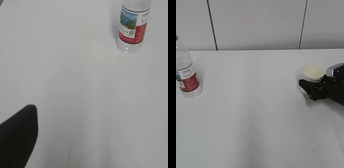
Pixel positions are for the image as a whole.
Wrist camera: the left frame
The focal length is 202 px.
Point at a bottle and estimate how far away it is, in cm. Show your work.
Position in the image: (135, 24)
Endpoints: (120, 9), (149, 13)
Size in pixels = √((149 − 120)² + (13 − 9)²) = 29 px
Physical size ≈ 6.0 cm
Depth = focal length × physical size / size in pixels = 202 × 6.0 / 29 = 41.8 cm
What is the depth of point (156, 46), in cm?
51.8
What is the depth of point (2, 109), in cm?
38.8
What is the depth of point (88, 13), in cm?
62.5
